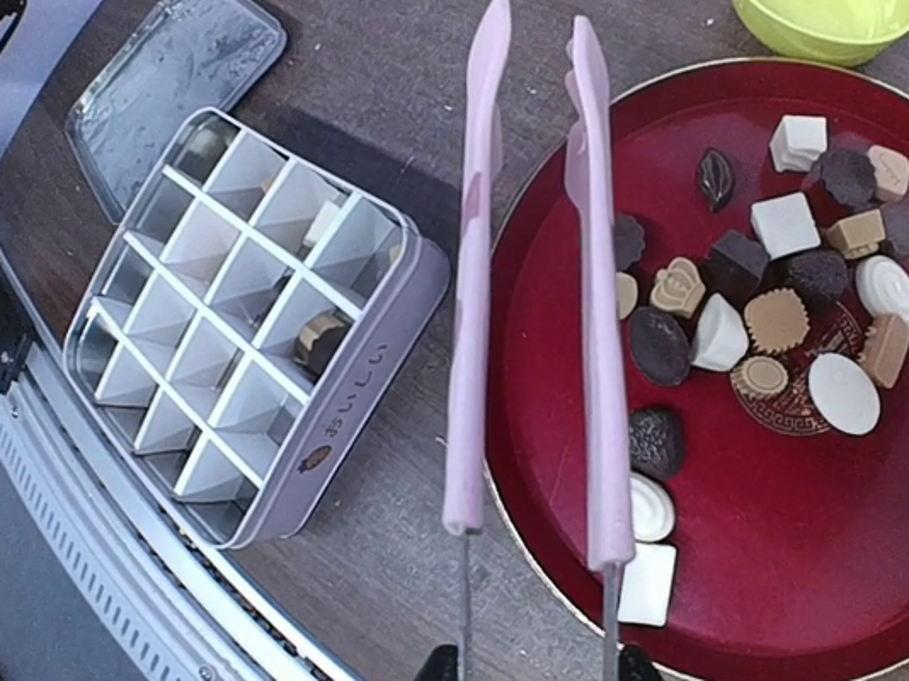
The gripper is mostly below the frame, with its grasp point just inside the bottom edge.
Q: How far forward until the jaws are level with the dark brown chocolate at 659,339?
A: 0.167 m.
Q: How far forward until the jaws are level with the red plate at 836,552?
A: 0.117 m.
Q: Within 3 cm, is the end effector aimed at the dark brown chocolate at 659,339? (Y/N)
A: N.
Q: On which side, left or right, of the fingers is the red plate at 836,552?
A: Right.
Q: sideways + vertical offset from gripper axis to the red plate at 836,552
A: Right by 0.142 m, then down by 0.090 m.
